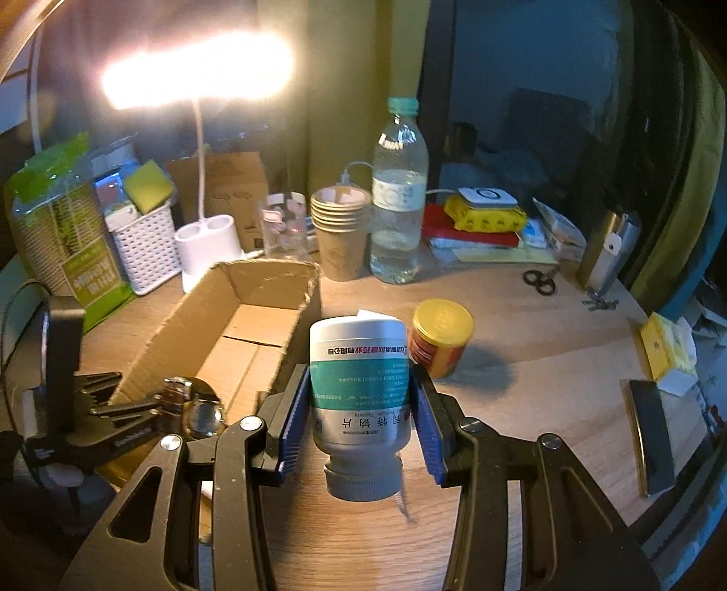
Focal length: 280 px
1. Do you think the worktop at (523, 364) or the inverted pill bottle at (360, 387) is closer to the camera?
the inverted pill bottle
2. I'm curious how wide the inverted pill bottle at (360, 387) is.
3.8 cm
